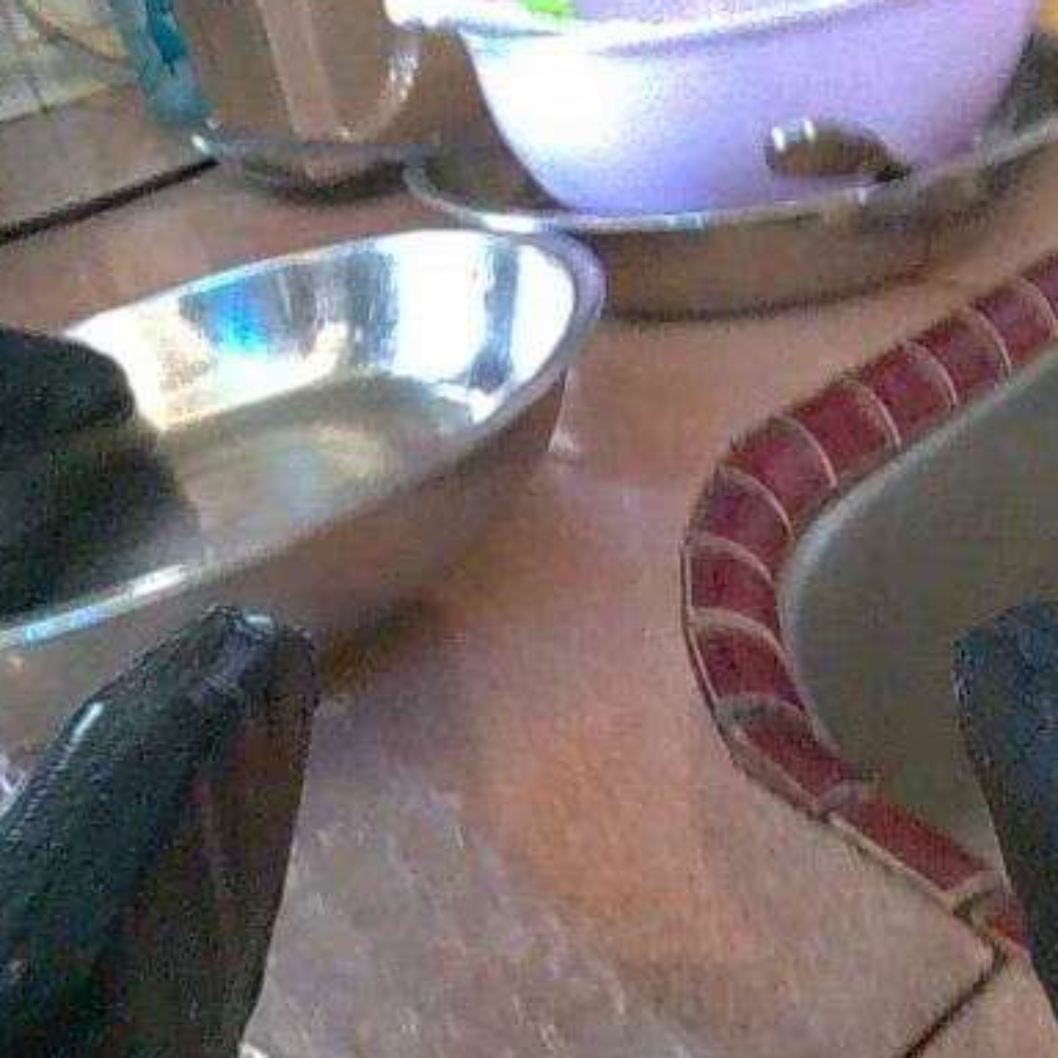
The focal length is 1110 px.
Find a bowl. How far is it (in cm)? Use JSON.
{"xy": [637, 117], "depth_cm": 24.0}
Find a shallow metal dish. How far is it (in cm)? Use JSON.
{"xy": [679, 265], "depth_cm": 24.6}
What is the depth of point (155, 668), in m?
0.083
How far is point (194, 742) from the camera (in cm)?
7.3
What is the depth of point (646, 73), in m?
0.232
